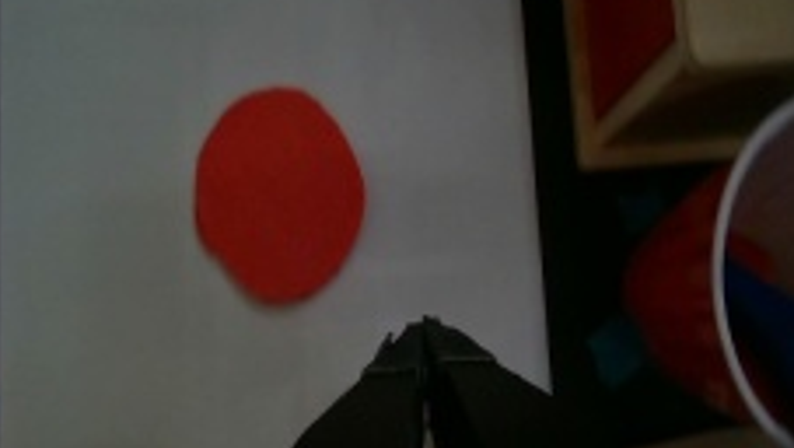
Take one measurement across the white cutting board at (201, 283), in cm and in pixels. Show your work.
Actual size ≈ 28.0 cm
Opposite edges: (1, 283), (540, 283)
Apparent size = 540 − 1 = 539 px
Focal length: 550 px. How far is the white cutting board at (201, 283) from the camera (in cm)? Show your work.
Distance = focal length × actual size / apparent size = 550 × 28.0 / 539 = 28.6 cm
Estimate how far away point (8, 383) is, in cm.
27.3
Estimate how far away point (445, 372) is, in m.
0.112
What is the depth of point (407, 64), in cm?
30.3
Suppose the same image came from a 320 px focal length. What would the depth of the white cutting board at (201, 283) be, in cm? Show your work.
Distance = focal length × actual size / apparent size = 320 × 28.0 / 539 = 16.6 cm
